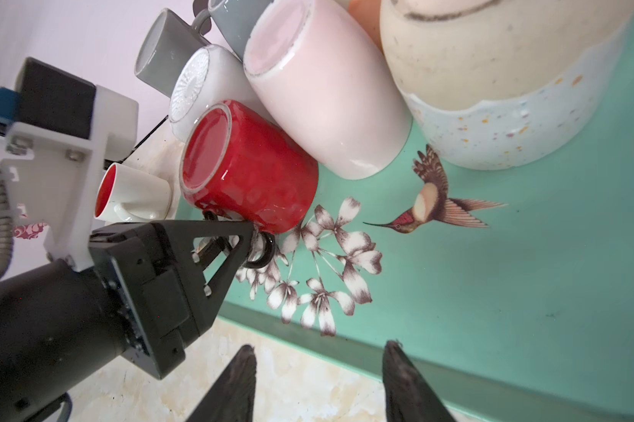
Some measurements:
<question>If the red mug at (x=247, y=172) and the white mug at (x=135, y=195) were both pushed leftward across the camera's view, which of the red mug at (x=247, y=172) or the white mug at (x=135, y=195) would be in the lead?</question>
<answer>the white mug</answer>
<question>Hauling the red mug at (x=247, y=172) over to the white mug at (x=135, y=195), which side of the red mug at (x=247, y=172) is the leading side, left or right?</question>
<answer>left</answer>
<question>Assuming they are the same real size, which would fill more of this camera's frame, the white mug at (x=135, y=195) or the red mug at (x=247, y=172)?</question>
<answer>the red mug</answer>
